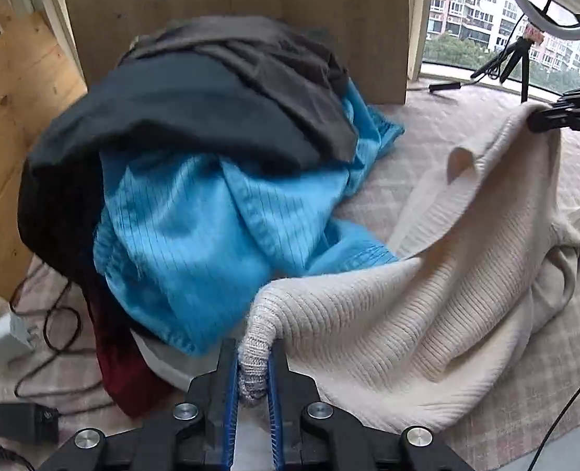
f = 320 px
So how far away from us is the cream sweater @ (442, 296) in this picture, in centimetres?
14.8 cm

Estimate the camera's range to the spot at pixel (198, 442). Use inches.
2.5 in

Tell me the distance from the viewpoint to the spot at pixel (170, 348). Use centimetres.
19.5 cm

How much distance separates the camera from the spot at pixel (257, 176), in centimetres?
21.9 cm

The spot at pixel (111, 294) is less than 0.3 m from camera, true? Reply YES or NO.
YES

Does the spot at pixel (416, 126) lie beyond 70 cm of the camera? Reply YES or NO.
NO

